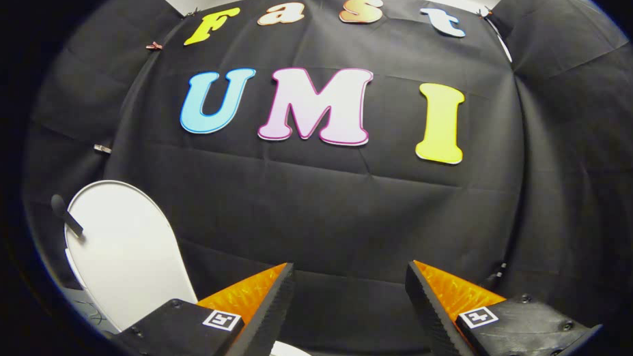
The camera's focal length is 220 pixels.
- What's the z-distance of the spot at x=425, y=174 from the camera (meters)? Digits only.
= 0.623
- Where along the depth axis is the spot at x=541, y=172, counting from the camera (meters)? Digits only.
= 0.466
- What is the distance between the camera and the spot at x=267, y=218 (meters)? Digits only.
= 0.678
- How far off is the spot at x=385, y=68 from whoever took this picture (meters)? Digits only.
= 0.691
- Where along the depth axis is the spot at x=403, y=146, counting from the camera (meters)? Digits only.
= 0.644
